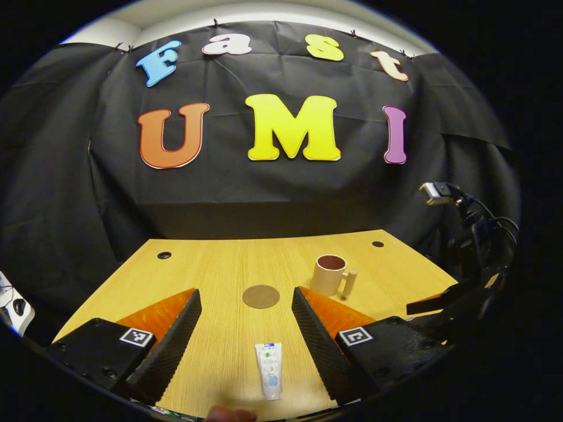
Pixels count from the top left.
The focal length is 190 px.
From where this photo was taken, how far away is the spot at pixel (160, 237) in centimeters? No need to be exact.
~64 centimeters
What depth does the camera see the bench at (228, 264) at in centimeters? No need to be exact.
~53 centimeters
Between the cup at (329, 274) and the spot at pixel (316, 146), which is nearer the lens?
The cup at (329, 274)
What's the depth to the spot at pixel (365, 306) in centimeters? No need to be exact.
~36 centimeters
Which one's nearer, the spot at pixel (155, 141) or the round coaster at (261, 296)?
The round coaster at (261, 296)
